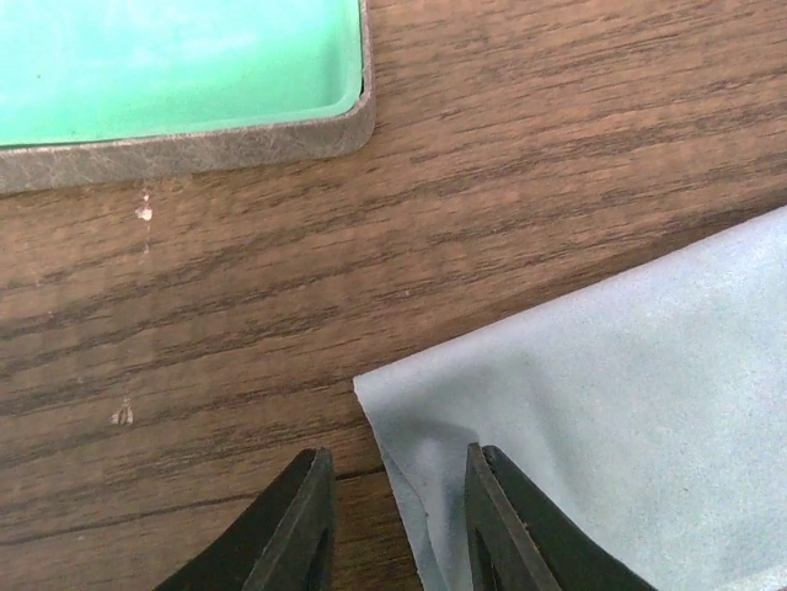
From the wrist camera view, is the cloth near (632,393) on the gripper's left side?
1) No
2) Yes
1)
